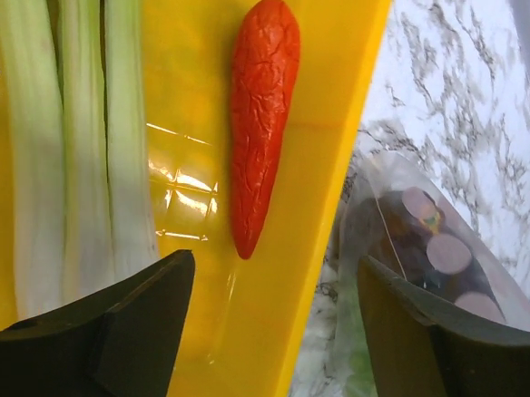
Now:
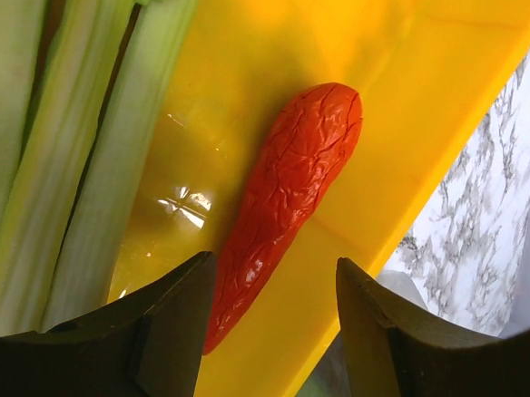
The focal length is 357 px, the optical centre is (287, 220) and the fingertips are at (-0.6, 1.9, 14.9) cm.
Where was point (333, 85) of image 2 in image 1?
[262, 1]
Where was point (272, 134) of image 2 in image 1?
[233, 58]
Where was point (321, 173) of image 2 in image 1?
[279, 73]
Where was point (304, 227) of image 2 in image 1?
[287, 129]
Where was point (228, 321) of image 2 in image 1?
[254, 222]
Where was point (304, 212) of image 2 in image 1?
[279, 111]
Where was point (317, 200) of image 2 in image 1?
[286, 100]
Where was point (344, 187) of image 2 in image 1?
[306, 87]
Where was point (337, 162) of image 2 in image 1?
[288, 62]
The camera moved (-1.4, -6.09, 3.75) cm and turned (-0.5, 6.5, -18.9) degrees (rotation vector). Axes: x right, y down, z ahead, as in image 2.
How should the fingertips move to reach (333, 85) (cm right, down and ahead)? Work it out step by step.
Same point in image 1: (262, 1)
Lens distortion: small
Corrected for the turn = (262, 1) rotated by (0.5, -6.5, 18.9) degrees = (295, -7)
Shift in y = -7 - 85 = -92 px
Pixels from centre = -7 - 220 = -227 px
Depth = (focal length * move down - pixels from centre * move ahead) / shift = (357 * (-6.09) - (-227) * 3.75) / (-92) = (-2174.13 - (-851.25)) / (-92) = -1322.88 / (-92) = 14.4 cm
Right of the camera = (x - centre x) * depth / focal length = (333 - 287) * 14.4 / 357 = 1.9 cm
Down from the camera = (y - centre y) * depth / focal length = (85 - 220) * 14.4 / 357 = -5.4 cm
Offset = (right, down, depth) - fingertips = (1.9, -5.4, 14.4) - (-0.6, 1.9, 14.9) = (2.5, -7.3, -0.5) cm
If I closed now, would that point be between the fingertips? no
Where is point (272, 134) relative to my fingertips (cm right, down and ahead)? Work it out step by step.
Same point in image 1: (233, 58)
Lens distortion: small
Corrected for the turn = (233, 58) rotated by (0.5, -6.5, 18.9) degrees = (249, 36)
Shift in y = 36 - 134 = -98 px
Pixels from centre = 36 - 220 = -184 px
Depth = (focal length * move down - pixels from centre * move ahead) / shift = (357 * (-6.09) - (-184) * 3.75) / (-98) = (-2174.13 - (-690)) / (-98) = -1484.13 / (-98) = 15.1 cm
Right of the camera = (x - centre x) * depth / focal length = (272 - 287) * 15.1 / 357 = -0.6 cm
Down from the camera = (y - centre y) * depth / focal length = (134 - 220) * 15.1 / 357 = -3.6 cm
Offset = (right, down, depth) - fingertips = (-0.6, -3.6, 15.1) - (-0.6, 1.9, 14.9) = (0.0, -5.5, 0.2) cm
If I closed now, would that point be between the fingertips? no
